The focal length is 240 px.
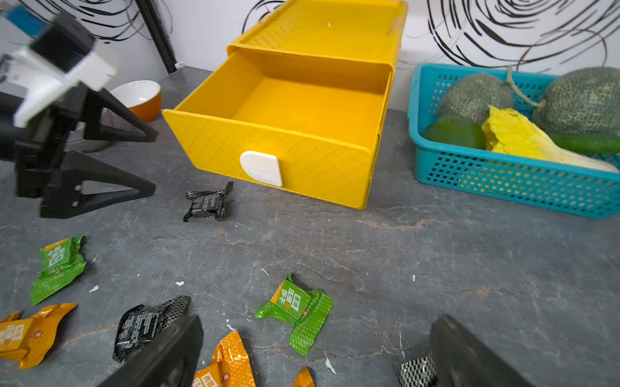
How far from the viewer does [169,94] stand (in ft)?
2.195

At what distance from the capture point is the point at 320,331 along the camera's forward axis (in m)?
0.295

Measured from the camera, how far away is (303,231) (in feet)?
1.249

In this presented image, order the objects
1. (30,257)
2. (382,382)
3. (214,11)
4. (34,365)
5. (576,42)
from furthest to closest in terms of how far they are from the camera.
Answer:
1. (214,11)
2. (576,42)
3. (30,257)
4. (34,365)
5. (382,382)

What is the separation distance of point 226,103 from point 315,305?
255mm

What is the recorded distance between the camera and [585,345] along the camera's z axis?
0.271 metres

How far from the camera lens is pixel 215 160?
0.779 ft

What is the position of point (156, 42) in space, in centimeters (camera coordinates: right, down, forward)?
(-47.3, -43.4, 74.7)

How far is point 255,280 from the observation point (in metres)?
0.338

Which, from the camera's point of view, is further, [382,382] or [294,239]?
[294,239]

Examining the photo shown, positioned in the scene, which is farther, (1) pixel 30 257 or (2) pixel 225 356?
(1) pixel 30 257

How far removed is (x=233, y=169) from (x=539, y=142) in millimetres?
427

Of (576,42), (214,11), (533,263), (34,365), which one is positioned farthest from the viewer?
(214,11)

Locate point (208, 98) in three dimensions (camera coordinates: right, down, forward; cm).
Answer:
(-10.7, -9.4, 25.8)

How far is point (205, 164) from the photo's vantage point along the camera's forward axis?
250 mm

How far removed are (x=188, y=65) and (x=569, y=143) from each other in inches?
38.01

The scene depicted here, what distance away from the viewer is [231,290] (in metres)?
0.331

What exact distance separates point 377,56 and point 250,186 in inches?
11.58

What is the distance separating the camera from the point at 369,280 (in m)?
0.329

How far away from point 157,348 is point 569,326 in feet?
1.400

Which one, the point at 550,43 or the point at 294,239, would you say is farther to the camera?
the point at 550,43

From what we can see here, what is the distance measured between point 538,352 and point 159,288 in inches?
18.59

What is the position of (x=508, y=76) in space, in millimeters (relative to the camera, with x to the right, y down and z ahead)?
(366, -201, 430)
